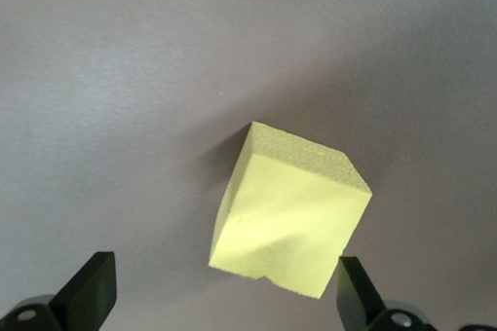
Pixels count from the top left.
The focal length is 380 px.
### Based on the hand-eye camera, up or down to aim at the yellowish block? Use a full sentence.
To aim directly at the yellowish block, the end effector must shift, in its own camera frame, up.

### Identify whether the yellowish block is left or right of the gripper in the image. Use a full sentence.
With respect to the fingers, the yellowish block is located on the right.

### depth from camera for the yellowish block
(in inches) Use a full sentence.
From the viewpoint of this photo, the yellowish block is 6.8 inches away.

